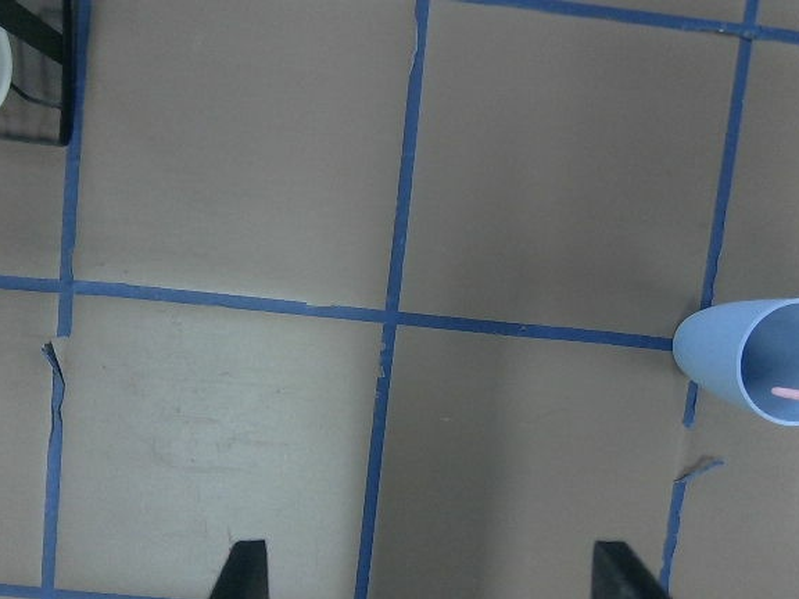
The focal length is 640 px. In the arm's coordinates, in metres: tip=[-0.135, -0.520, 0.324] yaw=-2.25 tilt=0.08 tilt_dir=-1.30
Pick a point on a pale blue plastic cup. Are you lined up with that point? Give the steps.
Pale blue plastic cup: at (763, 347)
Going straight down, the gripper lands at: (376, 391)
Gap right in the image ≈ 0.287 m
Gap up in the image ≈ 0.027 m
Image right, in the arm's axes = (cos(yaw), sin(yaw)) = (cos(-2.25), sin(-2.25)) = (-0.628, -0.778)
Image up, in the arm's axes = (-sin(yaw), cos(yaw)) = (0.778, -0.628)
Move = gap right × image right + gap up × image up = 0.287 × (-0.628, -0.778) + 0.027 × (0.778, -0.628) = (-0.159, -0.240) m
Goal = tip + move = (-0.135, -0.520) + (-0.159, -0.240) = (-0.294, -0.760) m
Length of the move = √((-0.159)² + (-0.240)²) = 0.288 m
Lined up (within 0.02 m)? 0.288 ≥ 0.02, so no
